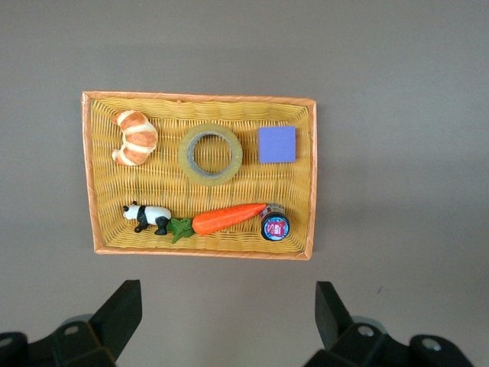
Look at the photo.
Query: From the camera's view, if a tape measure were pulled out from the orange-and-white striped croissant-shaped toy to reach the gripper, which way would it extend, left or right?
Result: right
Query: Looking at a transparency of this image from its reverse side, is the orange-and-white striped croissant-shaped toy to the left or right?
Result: right
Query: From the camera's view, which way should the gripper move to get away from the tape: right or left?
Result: right
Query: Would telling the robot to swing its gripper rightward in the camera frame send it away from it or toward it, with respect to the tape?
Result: away from it
